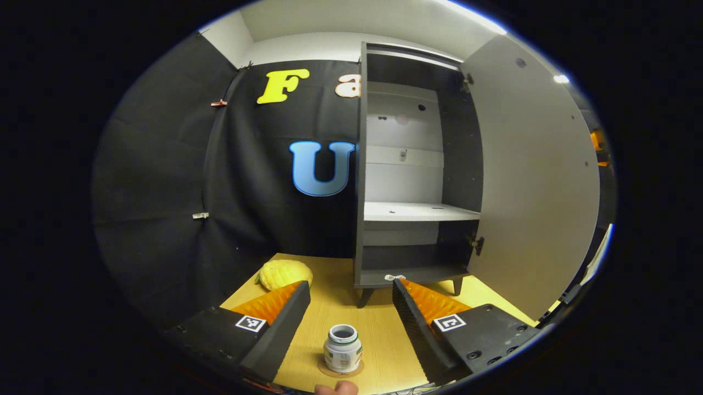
I'm trying to figure out how much farther back the surface at (277, 230) is than the surface at (416, 203). Any idea? I need it in millimeters.
=> 188 millimeters
I'm trying to figure out how much farther back the surface at (341, 233) is than the surface at (377, 184). Any idea? I need it in millimeters.
=> 188 millimeters
So how far away from us is the surface at (451, 179) in this picture? I need it in millimeters.
=> 596 millimeters
What is the true 3D distance from the surface at (368, 151) to the surface at (277, 230)? I need it in millimeters.
=> 615 millimeters
From the camera, how far is the surface at (368, 151)? I need it in millimeters.
=> 644 millimeters
Next, the distance between the surface at (341, 233) and the surface at (377, 184). I need it in millimeters.
=> 352 millimeters
How far does the camera sit from the surface at (430, 135)? I need it in millimeters.
=> 649 millimeters
